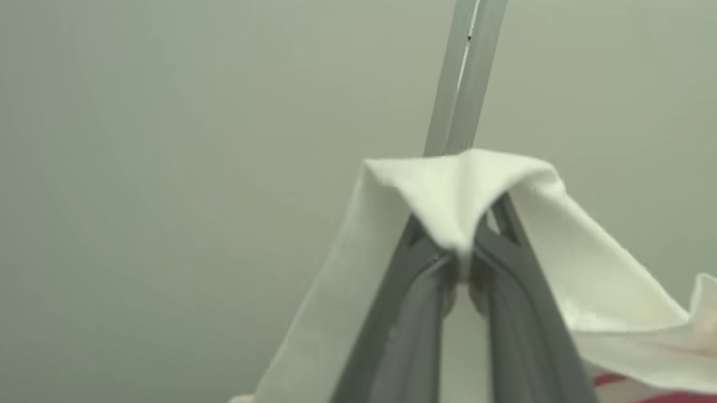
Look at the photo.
Q1. Point [514, 116] — depth (centimeters)? Number only.
A1. 58.1

Q2. Which one is farther, camera-wise: point [3, 188] or point [74, 380]?
A2. point [74, 380]

Q3. What's the straight distance from point [684, 20] over to point [74, 380] (centimeters)? Number only.
A3. 90.1

Q4. Could you estimate how far point [149, 239] is from the camera (centimeters)? Number only.
A4. 55.8

Q5. Tell me the distance from the viewpoint to point [212, 171]. Report lengths in centimeters. Number only.
A5. 54.2

Q6. Point [684, 20] — depth (centimeters)? Number only.
A6. 57.4

Q7. How much distance separates the camera from point [557, 31] (centimeters)? Number only.
A7. 54.9

